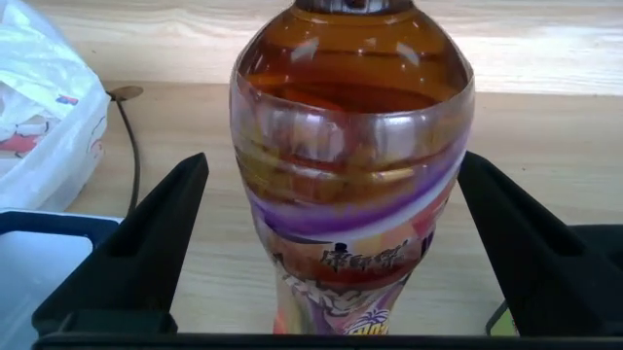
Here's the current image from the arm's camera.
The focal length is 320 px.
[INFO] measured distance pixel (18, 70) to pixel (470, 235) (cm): 39.3
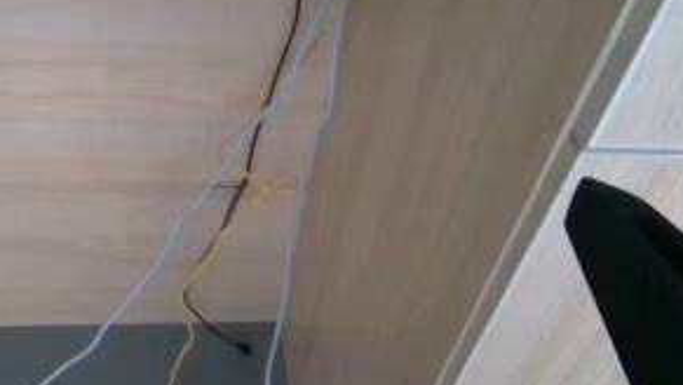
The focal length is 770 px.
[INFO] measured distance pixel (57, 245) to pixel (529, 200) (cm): 82.1
